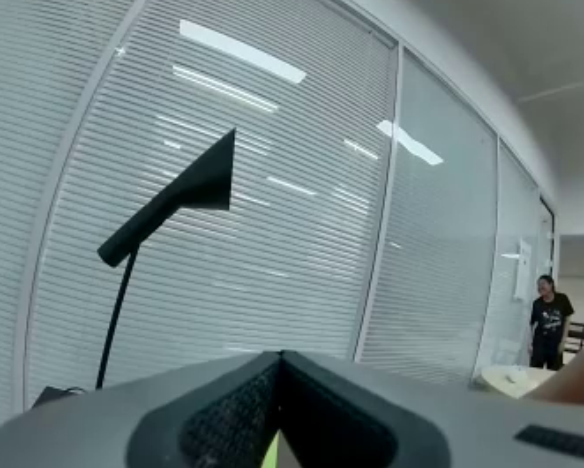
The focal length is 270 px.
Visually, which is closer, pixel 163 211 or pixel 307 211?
pixel 163 211

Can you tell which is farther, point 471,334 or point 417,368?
point 471,334

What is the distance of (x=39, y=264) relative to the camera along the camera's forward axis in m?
0.512

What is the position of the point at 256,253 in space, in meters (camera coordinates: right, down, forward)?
(-0.102, 0.057, 0.767)

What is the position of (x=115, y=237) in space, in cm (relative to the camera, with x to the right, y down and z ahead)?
(-28.1, 0.7, 37.7)

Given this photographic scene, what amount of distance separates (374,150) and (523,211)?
5.401ft

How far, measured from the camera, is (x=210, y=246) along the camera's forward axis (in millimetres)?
706

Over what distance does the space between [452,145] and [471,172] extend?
0.222 metres

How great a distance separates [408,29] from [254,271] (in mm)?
1432

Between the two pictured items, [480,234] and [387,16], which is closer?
[387,16]

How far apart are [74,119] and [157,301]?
534 mm

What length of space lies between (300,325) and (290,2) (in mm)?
1186

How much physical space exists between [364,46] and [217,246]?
1.023 metres

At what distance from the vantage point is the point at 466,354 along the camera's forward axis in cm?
129.7

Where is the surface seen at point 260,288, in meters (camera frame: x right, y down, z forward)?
(-0.093, 0.161, 0.770)

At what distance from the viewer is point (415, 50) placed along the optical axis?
111.4 cm

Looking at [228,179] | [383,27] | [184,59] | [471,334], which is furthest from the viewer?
[471,334]

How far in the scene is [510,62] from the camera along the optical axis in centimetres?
178.7

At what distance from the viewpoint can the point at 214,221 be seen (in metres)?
0.712

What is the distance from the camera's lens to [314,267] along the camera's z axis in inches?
33.60

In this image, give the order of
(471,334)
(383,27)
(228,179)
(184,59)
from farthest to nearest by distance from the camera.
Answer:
(471,334), (383,27), (184,59), (228,179)

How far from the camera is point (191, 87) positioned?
0.684m

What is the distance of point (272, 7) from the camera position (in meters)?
0.799
